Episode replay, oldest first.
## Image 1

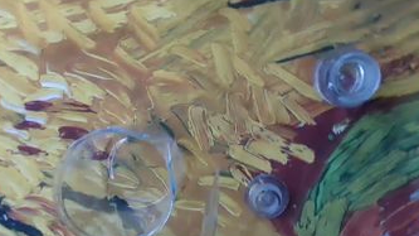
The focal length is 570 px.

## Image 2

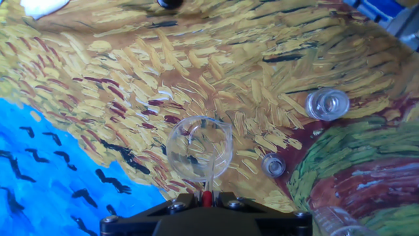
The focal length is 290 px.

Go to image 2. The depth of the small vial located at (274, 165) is 47.2 centimeters.
